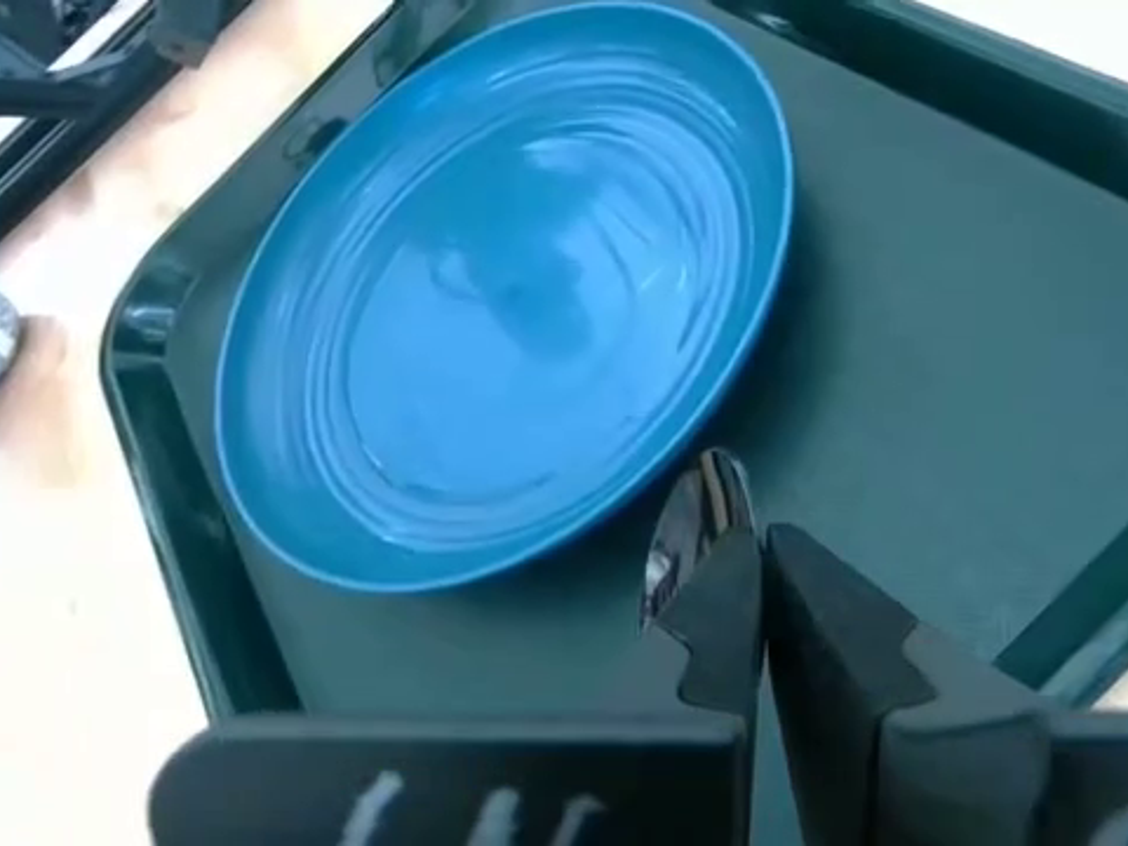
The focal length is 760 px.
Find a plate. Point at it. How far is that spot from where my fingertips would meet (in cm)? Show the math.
Where the fingertips would meet: pixel (753, 557), depth ≈ 10.9 cm
Plate: pixel (504, 297), depth ≈ 28.9 cm
Ahead = object depth − fingertip depth = 28.9 − 10.9 = 18.0 cm
Right of the fingertips ≈ -7.7 cm
Down from the fingertips ≈ -6.8 cm
Straight-line distance = √(ahead² + right² + down²) = √(18.0² + (-7.7)² + (-6.8)²) = 20.7 cm
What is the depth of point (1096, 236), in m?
0.208
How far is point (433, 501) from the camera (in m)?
0.260
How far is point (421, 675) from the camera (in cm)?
25.2
